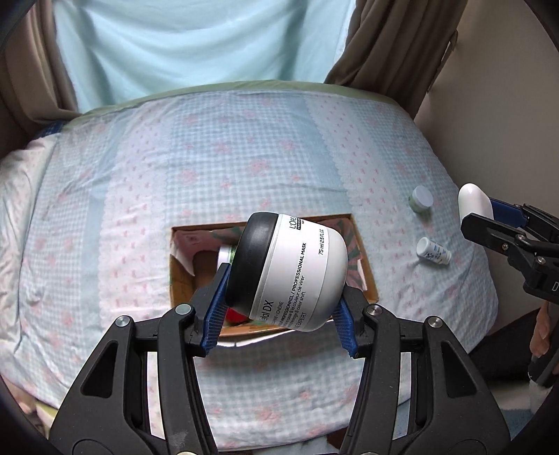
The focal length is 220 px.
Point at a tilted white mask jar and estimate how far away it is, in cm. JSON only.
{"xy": [293, 270], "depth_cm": 8.1}
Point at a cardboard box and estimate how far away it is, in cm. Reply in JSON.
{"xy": [366, 275], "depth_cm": 33.3}
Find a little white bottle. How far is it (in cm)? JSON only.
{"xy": [433, 251], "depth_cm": 42.7}
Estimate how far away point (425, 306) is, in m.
0.396
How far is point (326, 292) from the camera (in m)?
0.082
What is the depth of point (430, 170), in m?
0.604
